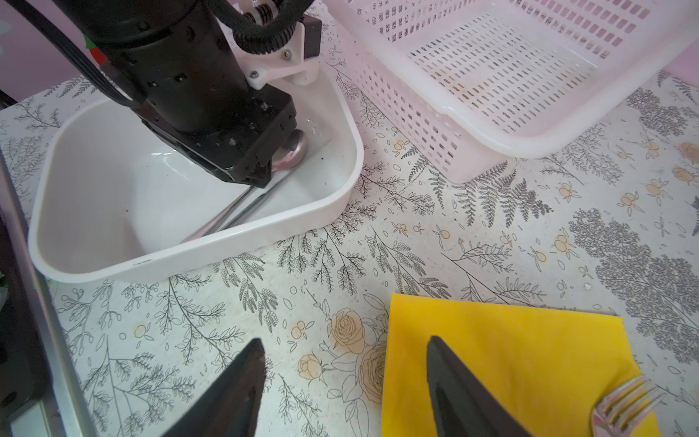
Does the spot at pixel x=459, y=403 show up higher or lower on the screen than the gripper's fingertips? Lower
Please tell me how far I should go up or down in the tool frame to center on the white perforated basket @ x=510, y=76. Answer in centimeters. Up 9.3 centimeters
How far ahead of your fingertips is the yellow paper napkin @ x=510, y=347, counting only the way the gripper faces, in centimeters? About 6.6 centimeters
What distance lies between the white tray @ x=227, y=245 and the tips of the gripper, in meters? About 0.123 meters
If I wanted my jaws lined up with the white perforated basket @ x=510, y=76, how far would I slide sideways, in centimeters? Right 22.1 centimeters
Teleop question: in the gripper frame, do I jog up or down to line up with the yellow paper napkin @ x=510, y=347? Down
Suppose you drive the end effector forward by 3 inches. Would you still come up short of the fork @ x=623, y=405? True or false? False
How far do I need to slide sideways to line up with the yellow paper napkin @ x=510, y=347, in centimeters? Right 13.4 centimeters
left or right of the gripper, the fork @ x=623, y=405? Right
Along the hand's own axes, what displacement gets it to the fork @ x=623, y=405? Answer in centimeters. Right 20.6 centimeters, then down 11.2 centimeters, then forward 3.8 centimeters
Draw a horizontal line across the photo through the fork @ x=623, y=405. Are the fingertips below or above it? Above
